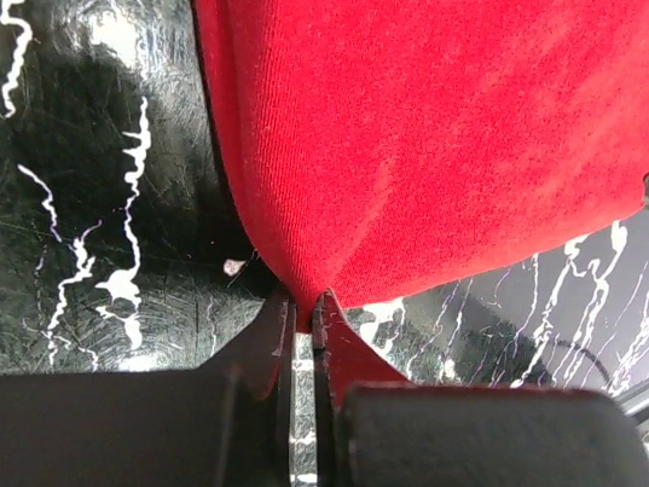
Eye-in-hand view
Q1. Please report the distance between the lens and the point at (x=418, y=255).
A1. Around 15.3 centimetres.

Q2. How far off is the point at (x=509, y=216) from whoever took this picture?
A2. Looks like 17.0 centimetres.

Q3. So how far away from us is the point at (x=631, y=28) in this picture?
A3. Roughly 15.9 centimetres from the viewpoint.

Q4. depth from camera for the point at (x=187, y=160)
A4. 11.6 centimetres from the camera.

